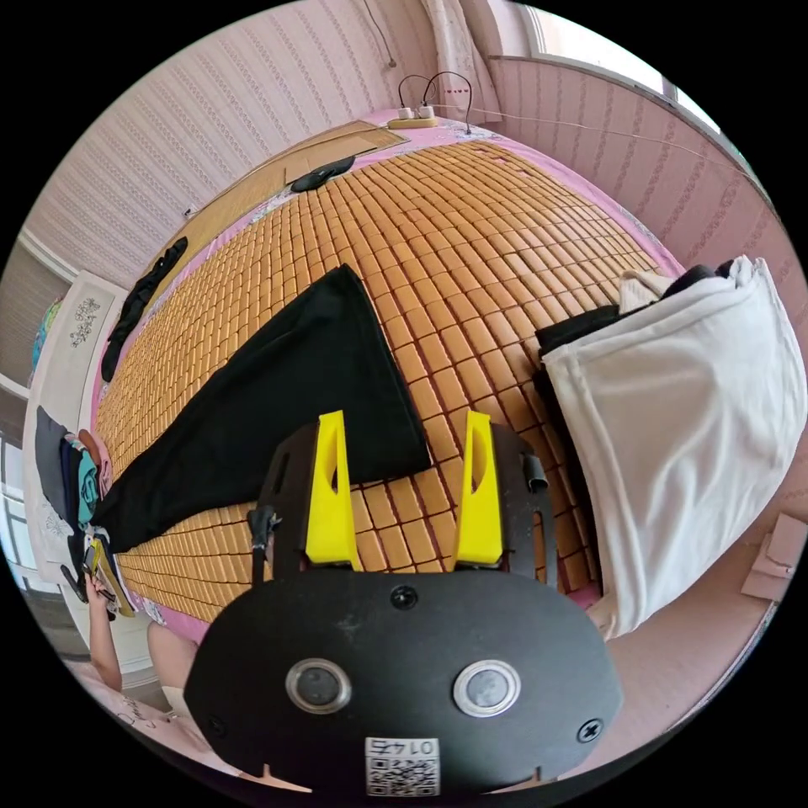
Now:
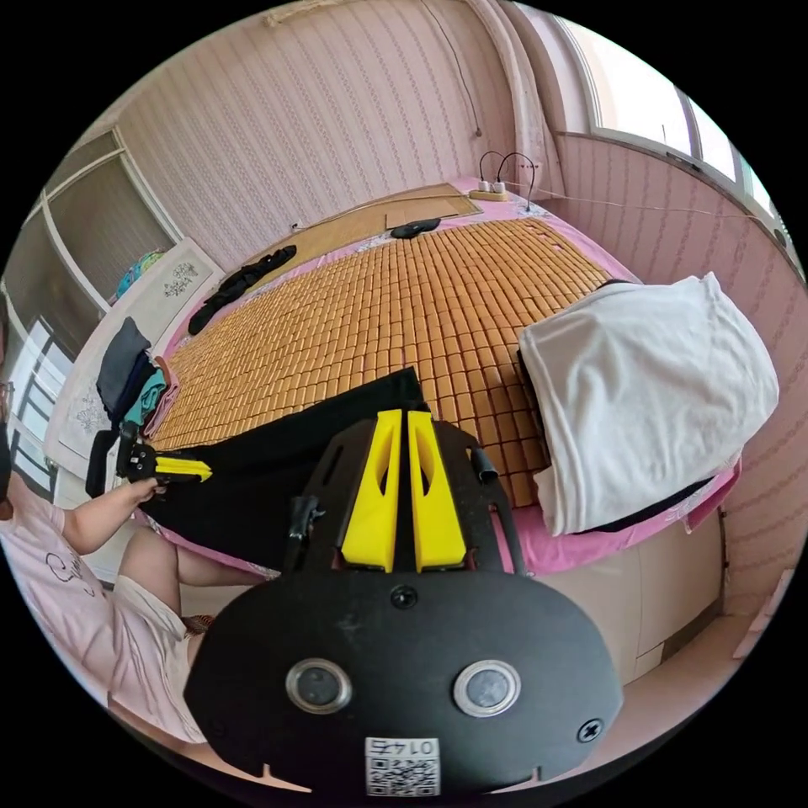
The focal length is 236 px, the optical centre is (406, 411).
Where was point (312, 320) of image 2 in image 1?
[204, 344]
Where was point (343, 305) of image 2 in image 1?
[237, 310]
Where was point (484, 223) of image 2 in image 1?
[415, 152]
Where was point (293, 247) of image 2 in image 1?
[184, 240]
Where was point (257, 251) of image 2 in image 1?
[154, 255]
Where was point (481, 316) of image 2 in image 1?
[447, 294]
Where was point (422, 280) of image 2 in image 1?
[339, 245]
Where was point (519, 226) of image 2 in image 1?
[465, 151]
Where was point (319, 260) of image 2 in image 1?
[209, 247]
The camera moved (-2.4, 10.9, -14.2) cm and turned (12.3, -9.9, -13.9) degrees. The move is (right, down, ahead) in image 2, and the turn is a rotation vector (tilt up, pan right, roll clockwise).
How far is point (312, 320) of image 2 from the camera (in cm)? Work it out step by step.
Same point in image 1: (204, 344)
Lens distortion: too large to triangulate
Depth by eye ~ 51.9 cm
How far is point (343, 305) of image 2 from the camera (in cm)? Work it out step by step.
Same point in image 1: (237, 310)
Lens distortion: too large to triangulate
Depth by eye ~ 51.2 cm
